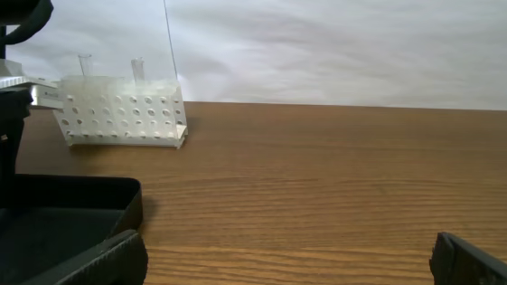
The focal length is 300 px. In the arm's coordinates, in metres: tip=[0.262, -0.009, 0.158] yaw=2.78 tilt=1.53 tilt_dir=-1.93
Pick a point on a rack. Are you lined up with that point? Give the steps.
Rack: at (122, 115)
Going straight down, the gripper lands: below the picture
Gap right in the picture ≈ -0.256 m
Gap up in the picture ≈ 0.340 m
Picture right, in the arm's axes = (cos(yaw), sin(yaw)) = (cos(2.78), sin(2.78)) = (-0.935, 0.354)
Picture up, in the arm's axes = (-sin(yaw), cos(yaw)) = (-0.354, -0.935)
Move = gap right × picture right + gap up × picture up = -0.256 × (-0.935, 0.354) + 0.340 × (-0.354, -0.935) = (0.119, -0.409) m
Goal = tip + move = (0.262, -0.009) + (0.119, -0.409) = (0.381, -0.418) m
Distance to move = √(0.119² + (-0.409)²) = 0.426 m
Lined up (within 0.02 m)? 0.426 ≥ 0.02, so no
